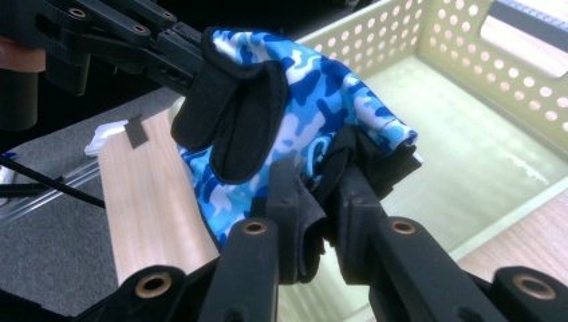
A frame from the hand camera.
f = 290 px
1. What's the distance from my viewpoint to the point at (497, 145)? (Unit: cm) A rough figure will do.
~26 centimeters
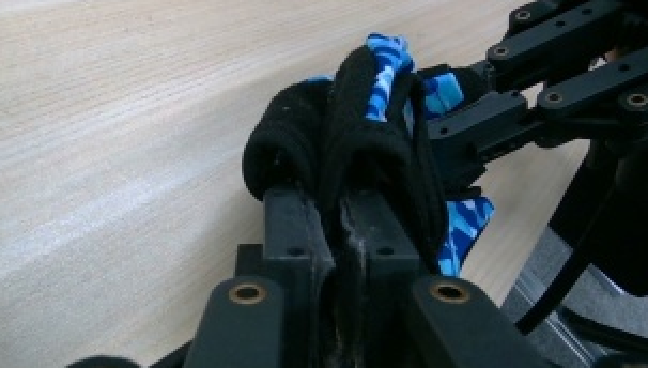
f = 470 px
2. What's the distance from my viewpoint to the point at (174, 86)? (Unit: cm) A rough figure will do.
~17 centimeters
